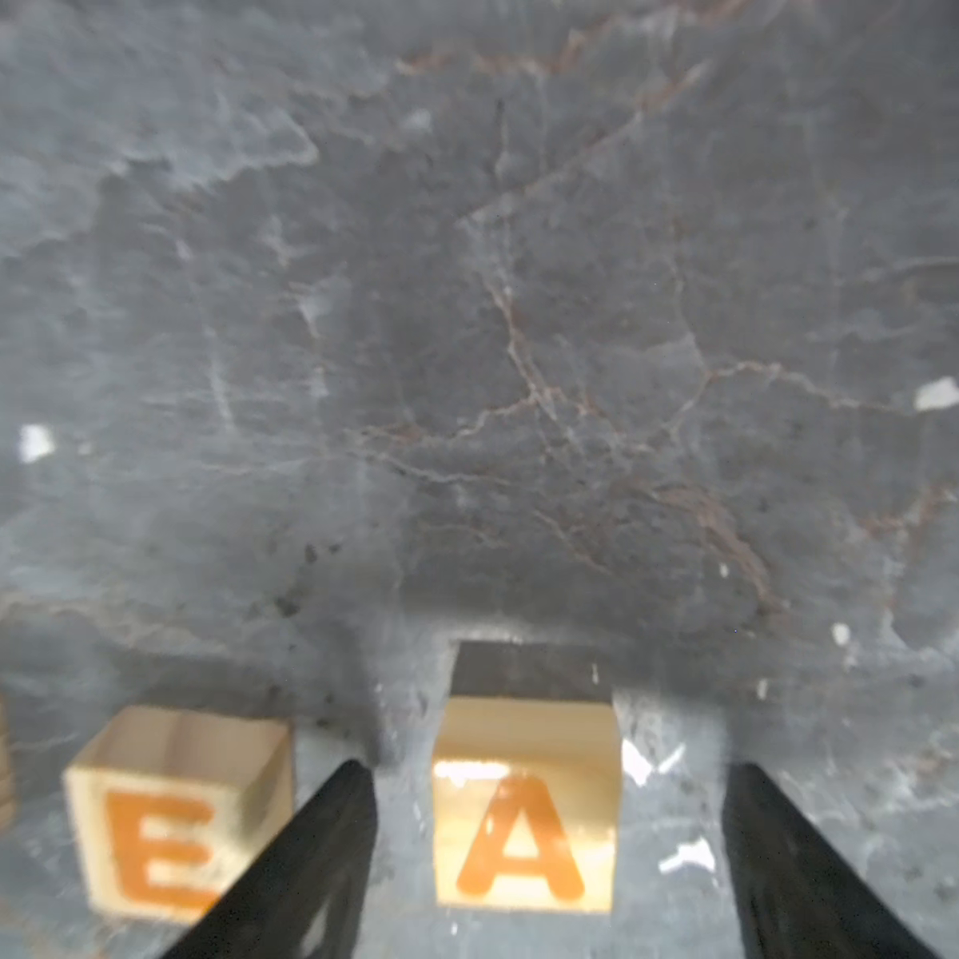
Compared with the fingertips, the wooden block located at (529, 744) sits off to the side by 5mm to the left.
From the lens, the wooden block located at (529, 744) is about 86mm away.
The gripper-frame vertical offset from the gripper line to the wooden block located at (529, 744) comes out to 14mm up.
